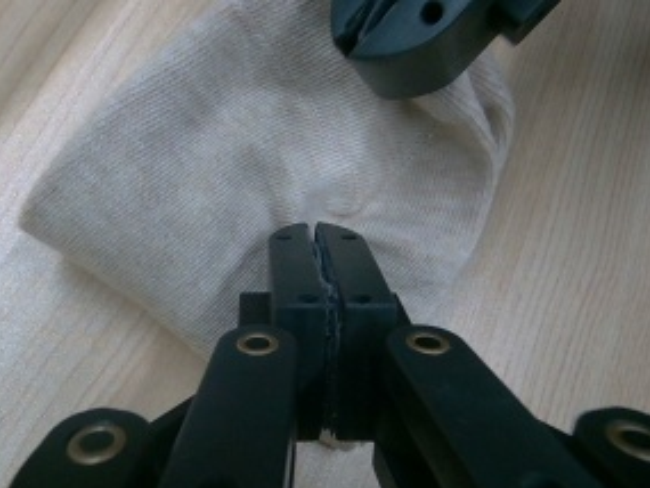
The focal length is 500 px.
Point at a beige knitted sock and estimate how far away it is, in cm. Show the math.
Pixel: (245, 142)
Edge pixels: (94, 118), (472, 246)
Apparent size = √((472 - 94)² + (246 - 118)²) = 399 px
Real size ≈ 9.2 cm
Depth = focal length × real size / apparent size = 500 × 9.2 / 399 = 11.5 cm
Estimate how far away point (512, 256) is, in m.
0.137
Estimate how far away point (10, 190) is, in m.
0.118
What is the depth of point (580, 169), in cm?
14.9
